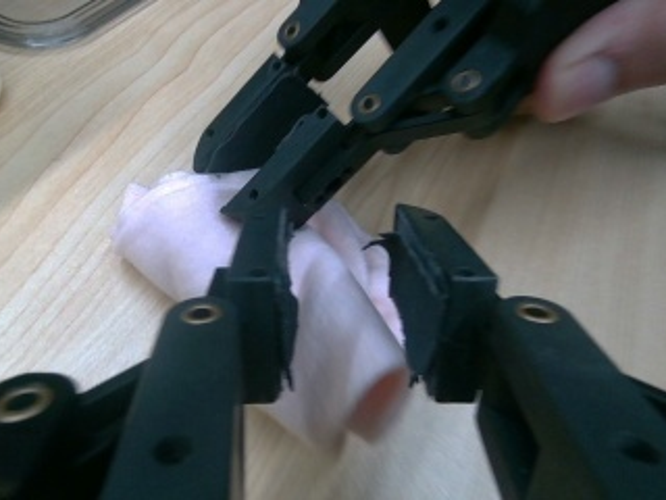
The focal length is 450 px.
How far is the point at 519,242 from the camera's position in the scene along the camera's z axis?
0.553 ft

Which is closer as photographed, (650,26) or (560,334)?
(560,334)

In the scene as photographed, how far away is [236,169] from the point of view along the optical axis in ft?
0.442

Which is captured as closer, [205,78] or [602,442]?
[602,442]

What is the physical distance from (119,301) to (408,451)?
0.095m

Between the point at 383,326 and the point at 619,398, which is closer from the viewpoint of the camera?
the point at 619,398

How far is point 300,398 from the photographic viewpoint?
0.094 m

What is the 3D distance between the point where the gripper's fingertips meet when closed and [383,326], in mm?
20

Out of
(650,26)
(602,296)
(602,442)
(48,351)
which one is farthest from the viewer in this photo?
(602,296)

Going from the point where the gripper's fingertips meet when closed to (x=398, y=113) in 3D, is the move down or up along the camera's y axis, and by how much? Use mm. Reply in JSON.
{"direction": "up", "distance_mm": 34}

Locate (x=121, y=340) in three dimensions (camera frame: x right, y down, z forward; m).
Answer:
(-0.062, 0.026, 0.129)

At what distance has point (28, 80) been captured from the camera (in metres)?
0.188

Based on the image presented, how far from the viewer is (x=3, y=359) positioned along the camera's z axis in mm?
121

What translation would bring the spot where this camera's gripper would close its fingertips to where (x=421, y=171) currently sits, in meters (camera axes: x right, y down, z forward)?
(0.031, -0.033, 0.071)

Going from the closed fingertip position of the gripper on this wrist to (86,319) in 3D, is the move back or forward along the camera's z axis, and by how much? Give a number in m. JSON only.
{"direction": "forward", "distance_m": 0.019}

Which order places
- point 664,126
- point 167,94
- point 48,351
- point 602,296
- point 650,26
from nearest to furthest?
point 650,26, point 48,351, point 602,296, point 167,94, point 664,126

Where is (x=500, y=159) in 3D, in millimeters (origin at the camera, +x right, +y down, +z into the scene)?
(70, -38, 193)

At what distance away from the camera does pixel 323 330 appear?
3.84 inches

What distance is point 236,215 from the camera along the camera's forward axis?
4.73 inches

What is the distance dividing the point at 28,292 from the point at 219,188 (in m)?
0.069

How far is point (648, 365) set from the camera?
0.480 feet

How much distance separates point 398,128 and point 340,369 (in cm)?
5.8

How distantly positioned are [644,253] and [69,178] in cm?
21.4

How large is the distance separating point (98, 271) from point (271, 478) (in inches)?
3.25

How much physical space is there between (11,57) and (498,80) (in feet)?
0.692

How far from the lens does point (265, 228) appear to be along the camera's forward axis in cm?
9.0

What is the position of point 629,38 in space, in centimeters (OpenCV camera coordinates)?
(5.9, -4.2, 9.2)
